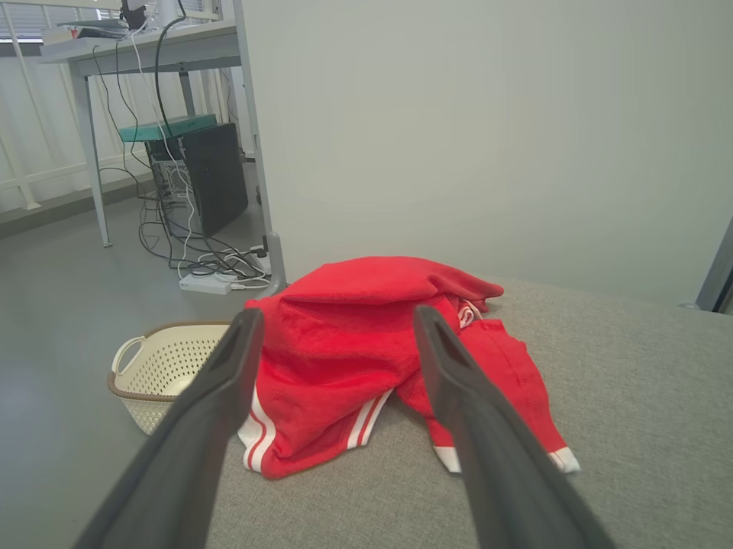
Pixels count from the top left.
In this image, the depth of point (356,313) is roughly 0.292 m.
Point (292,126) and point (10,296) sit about 1.329 m from each other.
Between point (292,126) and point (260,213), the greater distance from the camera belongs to point (260,213).
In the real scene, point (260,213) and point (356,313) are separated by 1.995 m, point to point.
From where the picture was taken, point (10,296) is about 1.322 m away.
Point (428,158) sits 0.801 m from the camera.
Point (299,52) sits 0.831 m from the camera.
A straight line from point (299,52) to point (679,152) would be 0.741 m long.
